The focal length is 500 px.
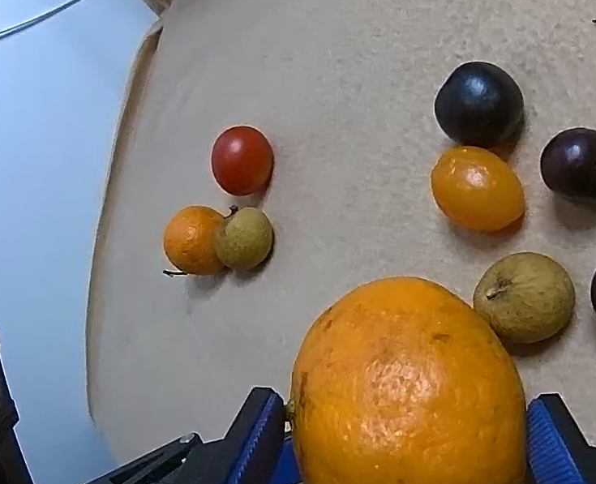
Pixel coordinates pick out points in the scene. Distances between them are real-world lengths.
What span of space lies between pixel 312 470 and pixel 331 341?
0.031 m

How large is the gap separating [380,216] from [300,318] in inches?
2.28

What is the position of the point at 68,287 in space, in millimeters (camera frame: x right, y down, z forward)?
(-205, 36, 409)

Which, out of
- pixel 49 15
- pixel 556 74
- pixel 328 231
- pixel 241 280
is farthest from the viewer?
pixel 49 15

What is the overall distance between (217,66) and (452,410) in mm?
269

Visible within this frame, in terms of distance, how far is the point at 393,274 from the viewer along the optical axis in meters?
0.173

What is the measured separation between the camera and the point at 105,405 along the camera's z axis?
395 mm

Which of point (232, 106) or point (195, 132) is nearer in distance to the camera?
point (232, 106)

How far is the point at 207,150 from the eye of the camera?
0.295 metres

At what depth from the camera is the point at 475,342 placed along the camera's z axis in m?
0.105

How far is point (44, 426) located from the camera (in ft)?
1.322

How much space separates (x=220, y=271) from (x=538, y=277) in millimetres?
181

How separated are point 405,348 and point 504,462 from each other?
1.36 inches

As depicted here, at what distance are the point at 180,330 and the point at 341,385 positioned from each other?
205mm

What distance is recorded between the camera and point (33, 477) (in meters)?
0.394

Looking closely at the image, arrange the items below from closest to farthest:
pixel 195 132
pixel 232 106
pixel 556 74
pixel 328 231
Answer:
pixel 556 74, pixel 328 231, pixel 232 106, pixel 195 132

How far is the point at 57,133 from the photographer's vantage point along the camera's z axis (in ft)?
1.246

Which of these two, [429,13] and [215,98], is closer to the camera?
[429,13]

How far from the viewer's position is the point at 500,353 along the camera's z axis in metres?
0.107

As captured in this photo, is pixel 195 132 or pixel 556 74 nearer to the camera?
pixel 556 74

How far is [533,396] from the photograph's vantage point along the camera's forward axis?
0.125 meters

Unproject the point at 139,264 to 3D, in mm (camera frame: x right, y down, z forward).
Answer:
(-118, 15, 354)

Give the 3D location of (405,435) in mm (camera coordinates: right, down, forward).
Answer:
(21, 40, 95)
